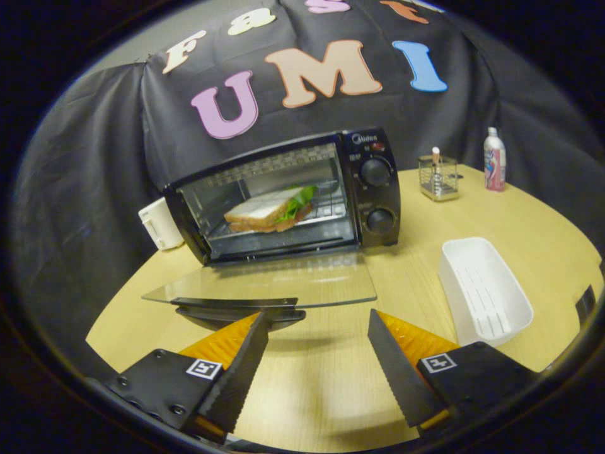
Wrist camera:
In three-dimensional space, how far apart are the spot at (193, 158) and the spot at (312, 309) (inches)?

I get 35.6 in.

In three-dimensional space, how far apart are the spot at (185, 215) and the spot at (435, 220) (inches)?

I get 18.0 in.

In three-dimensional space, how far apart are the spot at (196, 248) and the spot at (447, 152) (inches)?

I get 35.1 in.

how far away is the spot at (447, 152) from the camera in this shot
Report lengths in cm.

Roughly 61.7 cm from the viewpoint.

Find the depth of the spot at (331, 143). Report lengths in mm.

Around 233 mm.

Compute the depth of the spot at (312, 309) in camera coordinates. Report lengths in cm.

The camera is 24.7 cm from the spot at (312, 309).

